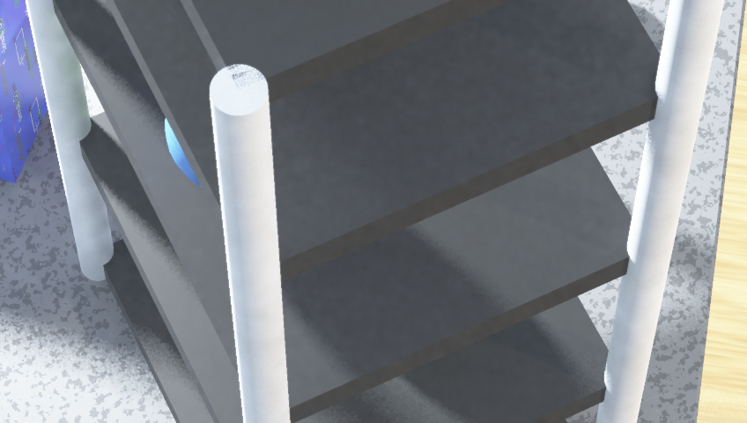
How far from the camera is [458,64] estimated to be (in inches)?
45.75

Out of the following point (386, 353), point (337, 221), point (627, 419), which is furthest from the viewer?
point (627, 419)

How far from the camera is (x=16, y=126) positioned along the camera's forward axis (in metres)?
1.610

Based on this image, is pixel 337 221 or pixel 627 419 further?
pixel 627 419

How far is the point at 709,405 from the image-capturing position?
2.321m

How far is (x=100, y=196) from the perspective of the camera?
153.8cm

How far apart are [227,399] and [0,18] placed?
0.251m

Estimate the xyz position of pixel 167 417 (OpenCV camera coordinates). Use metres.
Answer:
(-0.110, 0.110, 1.581)

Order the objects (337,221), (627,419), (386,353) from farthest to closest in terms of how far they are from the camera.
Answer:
(627,419) → (386,353) → (337,221)

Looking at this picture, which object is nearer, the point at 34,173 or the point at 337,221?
the point at 337,221

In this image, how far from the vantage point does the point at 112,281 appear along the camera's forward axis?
1597 mm

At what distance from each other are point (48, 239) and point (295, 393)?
15.94 inches

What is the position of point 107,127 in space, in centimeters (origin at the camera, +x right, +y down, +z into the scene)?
(-13.3, -4.2, 147.6)

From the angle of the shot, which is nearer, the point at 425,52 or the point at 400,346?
the point at 425,52

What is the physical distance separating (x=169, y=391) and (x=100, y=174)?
15.7 cm

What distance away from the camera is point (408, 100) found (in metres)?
1.155

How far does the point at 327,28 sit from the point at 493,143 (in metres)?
0.160

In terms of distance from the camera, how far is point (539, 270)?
1.281 meters

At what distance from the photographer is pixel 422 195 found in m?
1.136

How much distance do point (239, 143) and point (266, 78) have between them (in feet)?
0.085

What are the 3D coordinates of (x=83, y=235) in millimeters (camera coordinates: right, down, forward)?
(-154, 13, 1568)

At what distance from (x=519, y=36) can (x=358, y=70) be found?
0.215 feet

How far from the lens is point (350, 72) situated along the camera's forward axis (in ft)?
3.807
